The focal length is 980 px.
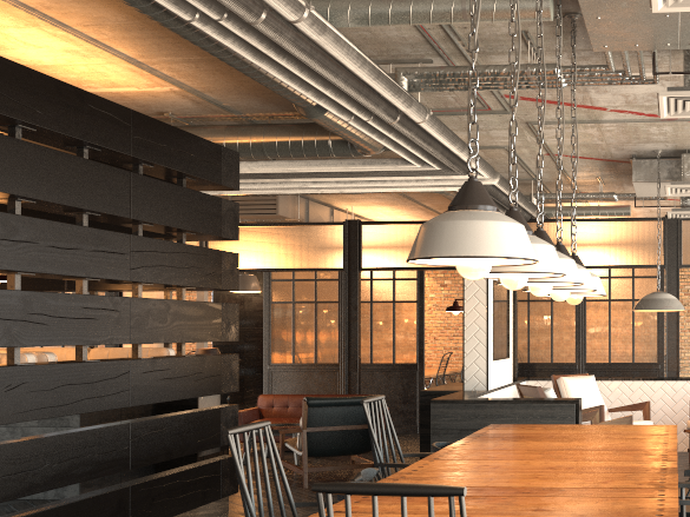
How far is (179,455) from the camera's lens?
23.1ft

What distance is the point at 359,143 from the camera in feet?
24.5

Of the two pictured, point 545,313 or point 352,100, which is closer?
point 352,100

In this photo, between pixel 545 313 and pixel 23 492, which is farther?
pixel 545 313

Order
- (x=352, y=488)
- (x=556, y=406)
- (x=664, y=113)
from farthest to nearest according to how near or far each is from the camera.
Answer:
(x=556, y=406) > (x=664, y=113) > (x=352, y=488)

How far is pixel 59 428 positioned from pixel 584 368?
8.02 m

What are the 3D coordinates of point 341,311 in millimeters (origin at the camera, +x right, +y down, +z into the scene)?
(-15, 718, 13606)

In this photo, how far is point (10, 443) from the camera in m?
5.46

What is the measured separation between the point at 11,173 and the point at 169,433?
2.15 metres

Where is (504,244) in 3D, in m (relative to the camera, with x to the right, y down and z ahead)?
(0.41, -0.04, 2.55)

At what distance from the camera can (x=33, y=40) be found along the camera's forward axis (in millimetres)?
6534

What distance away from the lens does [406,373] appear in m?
13.3

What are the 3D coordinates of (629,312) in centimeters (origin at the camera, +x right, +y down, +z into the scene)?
(365, 69, 1235)

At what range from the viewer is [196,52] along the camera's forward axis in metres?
6.57

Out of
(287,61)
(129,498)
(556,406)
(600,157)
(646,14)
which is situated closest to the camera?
(646,14)

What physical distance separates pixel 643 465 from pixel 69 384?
3.36 meters

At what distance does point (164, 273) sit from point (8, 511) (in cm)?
192

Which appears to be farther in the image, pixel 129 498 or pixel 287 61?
pixel 129 498

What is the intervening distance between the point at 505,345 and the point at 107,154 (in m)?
4.56

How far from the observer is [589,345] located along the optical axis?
41.0 ft

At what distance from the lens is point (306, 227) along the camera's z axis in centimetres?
1275

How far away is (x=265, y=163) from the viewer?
8.62m

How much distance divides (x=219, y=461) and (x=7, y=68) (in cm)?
324
